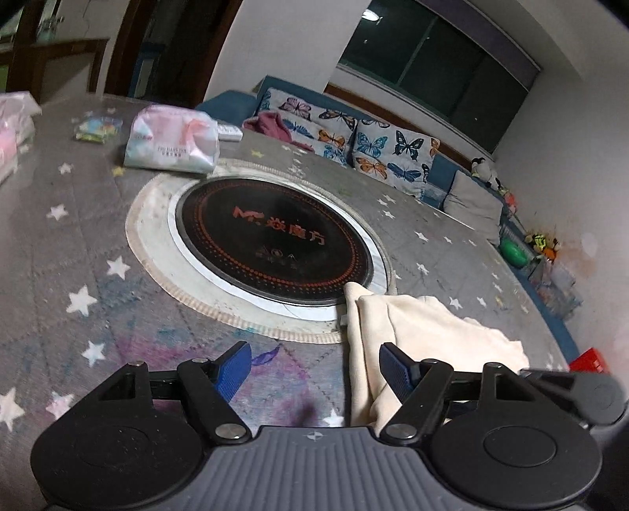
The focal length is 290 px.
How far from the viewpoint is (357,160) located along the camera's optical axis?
175.3 cm

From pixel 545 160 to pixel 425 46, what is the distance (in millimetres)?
1549

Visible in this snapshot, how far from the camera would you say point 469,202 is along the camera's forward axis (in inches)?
79.00

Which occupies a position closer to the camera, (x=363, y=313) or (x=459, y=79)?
(x=363, y=313)

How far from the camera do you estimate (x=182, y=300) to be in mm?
197

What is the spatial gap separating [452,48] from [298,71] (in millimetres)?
1676

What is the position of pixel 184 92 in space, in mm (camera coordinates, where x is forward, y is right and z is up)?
(2395, -1384, 1931)

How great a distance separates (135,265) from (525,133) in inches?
134.26

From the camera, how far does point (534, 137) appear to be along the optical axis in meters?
2.079

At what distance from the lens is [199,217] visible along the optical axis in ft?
0.921

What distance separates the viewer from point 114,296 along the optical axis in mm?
171

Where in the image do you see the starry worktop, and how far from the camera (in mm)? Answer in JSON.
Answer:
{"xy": [79, 244], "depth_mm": 183}

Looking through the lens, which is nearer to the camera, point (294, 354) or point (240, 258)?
point (294, 354)

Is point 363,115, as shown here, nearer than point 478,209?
Yes

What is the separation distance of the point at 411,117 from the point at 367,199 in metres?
2.245

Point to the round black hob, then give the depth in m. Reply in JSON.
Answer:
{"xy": [275, 240], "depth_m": 0.307}

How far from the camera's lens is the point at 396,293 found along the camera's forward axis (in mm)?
323

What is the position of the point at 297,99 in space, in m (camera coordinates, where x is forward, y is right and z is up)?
(1.557, -0.112, 1.087)

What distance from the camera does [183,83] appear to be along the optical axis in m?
2.455
